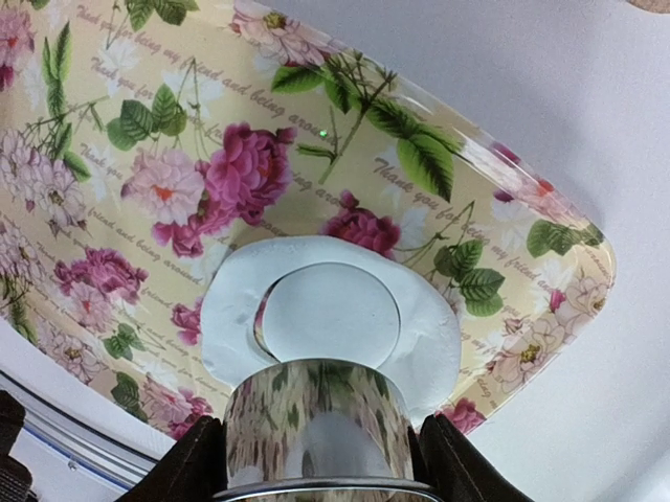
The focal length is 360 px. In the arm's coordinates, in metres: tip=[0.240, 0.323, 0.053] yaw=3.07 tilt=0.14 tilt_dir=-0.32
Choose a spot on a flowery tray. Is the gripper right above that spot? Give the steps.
Flowery tray: pixel (178, 133)
Where the gripper would land: (349, 336)
Gap right in the picture: about -0.062 m
Gap up in the picture: about 0.076 m
Picture right, in the arm's axes = (cos(yaw), sin(yaw)) = (cos(3.07), sin(3.07)) = (-0.997, 0.072)
Picture up, in the arm's axes = (-sin(yaw), cos(yaw)) = (-0.072, -0.997)
Move = gap right * picture right + gap up * picture up = -0.062 * (-0.997, 0.072) + 0.076 * (-0.072, -0.997) = (0.056, -0.080) m
Target = tip + move = (0.240, 0.323) + (0.056, -0.080) = (0.296, 0.243) m
Distance to move = sqrt(0.056^2 + (-0.080)^2) = 0.098 m
Lined up (within 0.02 m)? 0.098 >= 0.02, so no
